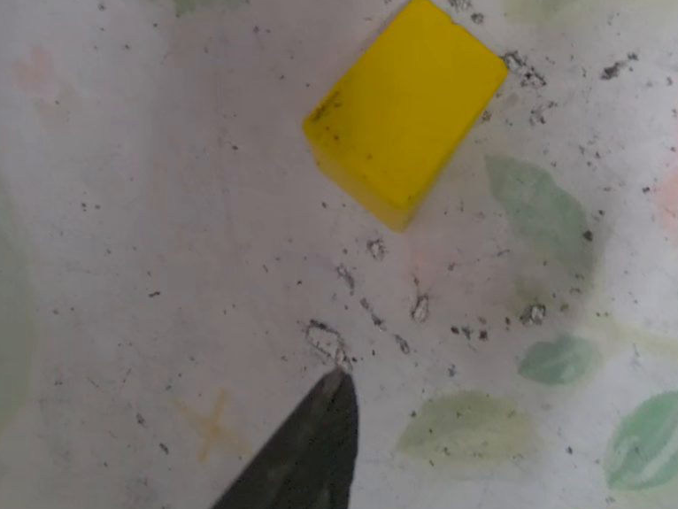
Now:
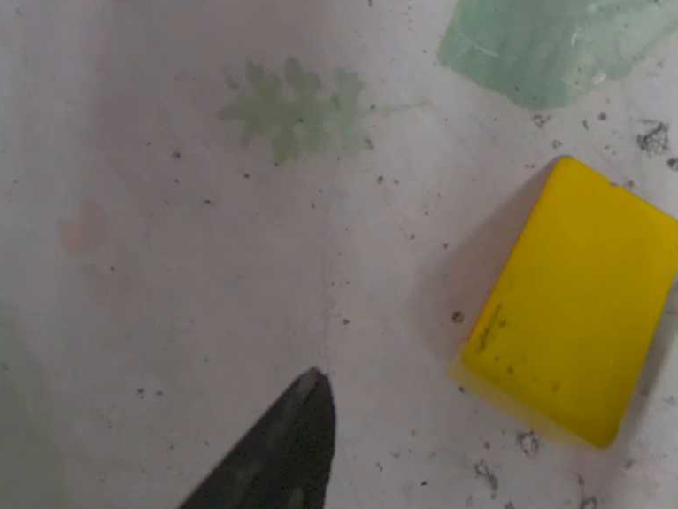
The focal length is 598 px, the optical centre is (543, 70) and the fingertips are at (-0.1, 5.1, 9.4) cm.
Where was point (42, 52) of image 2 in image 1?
out of view
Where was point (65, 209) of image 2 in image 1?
[18, 52]
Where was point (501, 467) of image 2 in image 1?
[356, 269]
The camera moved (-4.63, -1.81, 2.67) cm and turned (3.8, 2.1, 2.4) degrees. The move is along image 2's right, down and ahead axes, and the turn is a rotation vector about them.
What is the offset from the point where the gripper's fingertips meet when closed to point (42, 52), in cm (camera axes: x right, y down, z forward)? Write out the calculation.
Match in image 1: out of view, so can't triangulate
Depth by eye ≈ 13.6 cm
Right of the camera = (x − centre x) × depth / focal length = (42 − 543) × 13.6 / 598 = -11.4 cm
Down from the camera = (y − centre y) × depth / focal length = (52 − 70) × 13.6 / 598 = -0.4 cm
Offset = (right, down, depth) − fingertips = (-11.4, -0.4, 13.6) − (-0.1, 5.1, 9.4) = (-11.3, -5.5, 4.2) cm
Between the fingers? no
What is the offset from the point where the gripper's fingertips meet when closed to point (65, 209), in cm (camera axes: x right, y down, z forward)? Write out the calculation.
Match in image 1: (18, 52)
Lens distortion: small, but non-square pixels can throw off triangulation
Depth by eye ≈ 14.4 cm
Right of the camera = (x − centre x) × depth / focal length = (65 − 543) × 14.4 / 598 = -11.5 cm
Down from the camera = (y − centre y) × depth / focal length = (209 − 70) × 14.4 / 598 = 3.3 cm
Offset = (right, down, depth) − fingertips = (-11.5, 3.3, 14.4) − (-0.1, 5.1, 9.4) = (-11.4, -1.8, 5.0) cm
Between the fingers? no
